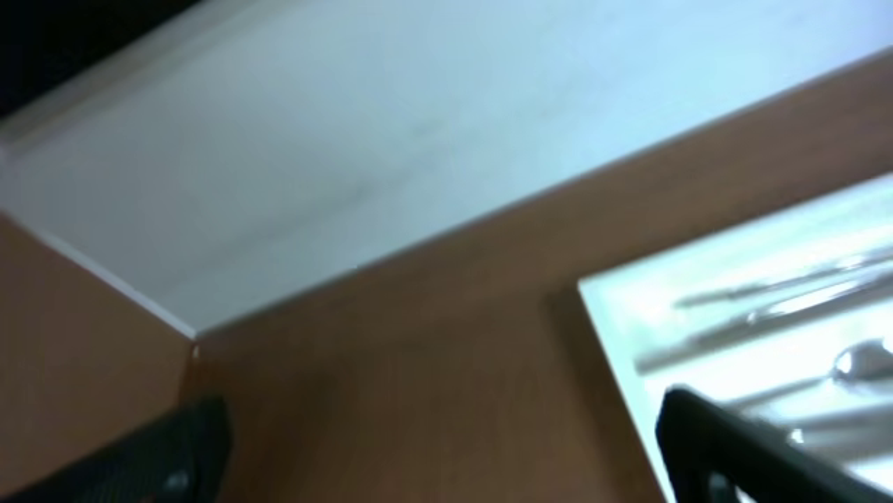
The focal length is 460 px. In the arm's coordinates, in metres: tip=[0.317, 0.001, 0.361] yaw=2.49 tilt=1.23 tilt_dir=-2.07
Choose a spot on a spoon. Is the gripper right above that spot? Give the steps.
Spoon: pixel (860, 372)
Where the gripper would land: below the picture
Gap right in the picture ≈ 0.217 m
Gap up in the picture ≈ 0.142 m
Picture right, in the arm's axes = (cos(yaw), sin(yaw)) = (cos(2.49), sin(2.49)) = (-0.795, 0.606)
Picture up, in the arm's axes = (-sin(yaw), cos(yaw)) = (-0.606, -0.795)
Move = gap right × picture right + gap up × picture up = 0.217 × (-0.795, 0.606) + 0.142 × (-0.606, -0.795) = (-0.259, 0.019) m
Target = tip + move = (0.317, 0.001) + (-0.259, 0.019) = (0.058, 0.020) m
Length of the move = √((-0.259)² + 0.019²) = 0.260 m
Lined up (within 0.02 m)? 0.260 ≥ 0.02, so no
